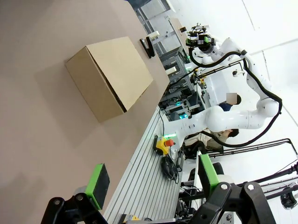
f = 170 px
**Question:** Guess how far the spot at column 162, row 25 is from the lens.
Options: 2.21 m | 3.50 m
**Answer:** 3.50 m

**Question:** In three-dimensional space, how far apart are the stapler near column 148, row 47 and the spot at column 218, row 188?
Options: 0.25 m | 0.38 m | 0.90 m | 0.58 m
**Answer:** 0.90 m

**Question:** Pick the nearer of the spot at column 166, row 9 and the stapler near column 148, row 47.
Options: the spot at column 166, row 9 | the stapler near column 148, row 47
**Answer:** the stapler near column 148, row 47

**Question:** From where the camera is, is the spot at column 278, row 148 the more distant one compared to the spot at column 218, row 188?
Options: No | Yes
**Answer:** Yes

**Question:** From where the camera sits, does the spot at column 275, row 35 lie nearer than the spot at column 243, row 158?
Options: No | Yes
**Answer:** No

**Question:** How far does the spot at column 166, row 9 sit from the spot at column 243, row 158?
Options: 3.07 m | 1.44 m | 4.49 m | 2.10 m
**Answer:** 3.07 m

